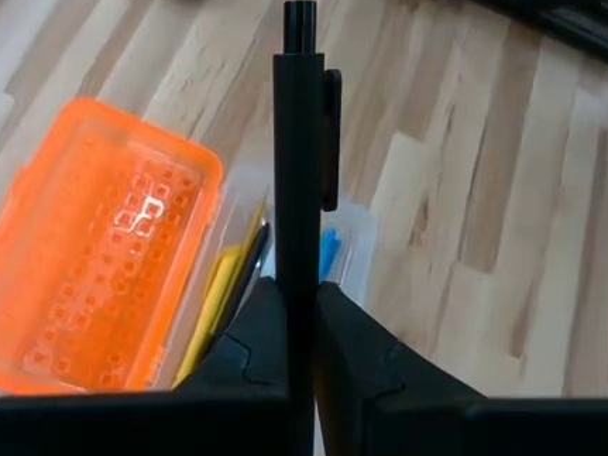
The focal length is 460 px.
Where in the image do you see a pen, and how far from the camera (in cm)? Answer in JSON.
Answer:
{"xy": [299, 153], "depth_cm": 9.2}

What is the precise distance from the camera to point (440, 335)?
41.5 cm

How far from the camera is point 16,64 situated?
37.7 cm

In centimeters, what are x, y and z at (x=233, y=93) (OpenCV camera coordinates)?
(-6.7, -12.6, 42.5)

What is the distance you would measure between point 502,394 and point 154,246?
0.328 m

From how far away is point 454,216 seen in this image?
451 millimetres

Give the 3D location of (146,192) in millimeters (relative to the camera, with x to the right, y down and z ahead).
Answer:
(-132, -30, 373)

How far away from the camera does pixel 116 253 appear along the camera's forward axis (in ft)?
1.159

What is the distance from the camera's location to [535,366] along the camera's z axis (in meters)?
0.431

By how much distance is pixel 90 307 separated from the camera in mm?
338

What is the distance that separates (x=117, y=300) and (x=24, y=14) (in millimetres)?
276

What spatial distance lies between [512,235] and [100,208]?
38.3cm

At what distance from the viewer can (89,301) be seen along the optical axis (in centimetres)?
33.9

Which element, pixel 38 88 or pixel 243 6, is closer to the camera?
pixel 38 88

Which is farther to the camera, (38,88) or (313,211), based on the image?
(38,88)

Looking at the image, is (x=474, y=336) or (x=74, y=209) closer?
(x=74, y=209)

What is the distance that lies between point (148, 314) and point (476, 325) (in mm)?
288

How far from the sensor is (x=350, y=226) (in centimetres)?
41.6
